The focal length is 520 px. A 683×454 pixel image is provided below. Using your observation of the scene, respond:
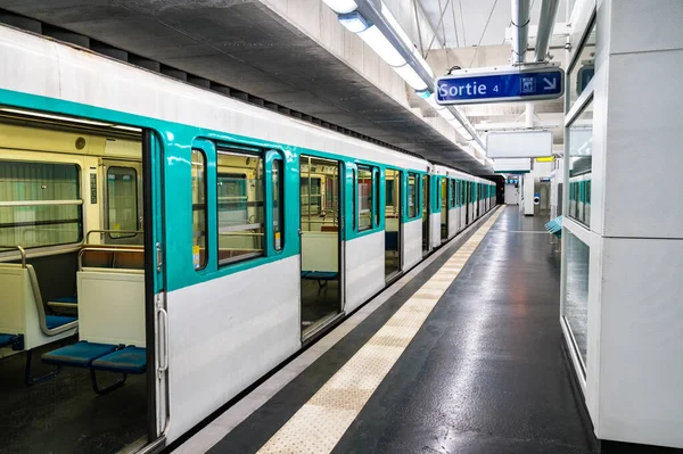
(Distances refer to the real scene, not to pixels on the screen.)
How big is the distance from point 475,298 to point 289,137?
3950 mm

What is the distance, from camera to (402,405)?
3662mm

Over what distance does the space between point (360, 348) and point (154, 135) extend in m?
2.90

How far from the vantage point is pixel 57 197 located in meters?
5.54

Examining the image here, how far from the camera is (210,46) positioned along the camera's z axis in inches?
170

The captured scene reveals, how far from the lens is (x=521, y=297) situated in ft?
24.1

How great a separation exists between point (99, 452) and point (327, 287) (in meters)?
5.70

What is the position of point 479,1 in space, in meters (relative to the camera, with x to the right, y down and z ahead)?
(2.23, -3.63, 8.45)

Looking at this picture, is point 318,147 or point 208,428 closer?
point 208,428

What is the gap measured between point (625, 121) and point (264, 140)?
2493 millimetres

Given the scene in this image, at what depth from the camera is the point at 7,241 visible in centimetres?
507

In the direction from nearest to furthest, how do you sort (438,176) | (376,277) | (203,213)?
(203,213)
(376,277)
(438,176)

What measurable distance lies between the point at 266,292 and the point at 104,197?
2971mm

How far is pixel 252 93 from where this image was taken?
6617 mm

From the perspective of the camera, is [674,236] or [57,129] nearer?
[674,236]

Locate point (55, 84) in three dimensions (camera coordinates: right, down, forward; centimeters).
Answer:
(-125, -62, 229)

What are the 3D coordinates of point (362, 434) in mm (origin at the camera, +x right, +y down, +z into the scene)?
(131, 1287, 3254)

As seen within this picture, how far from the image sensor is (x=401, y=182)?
898 centimetres

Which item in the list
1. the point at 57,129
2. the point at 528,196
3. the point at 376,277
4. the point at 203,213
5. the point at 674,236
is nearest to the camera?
the point at 674,236

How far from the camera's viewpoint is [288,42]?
429cm

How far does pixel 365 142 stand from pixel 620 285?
452cm

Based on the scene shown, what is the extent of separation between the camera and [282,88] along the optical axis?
20.2 ft

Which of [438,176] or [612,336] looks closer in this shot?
[612,336]
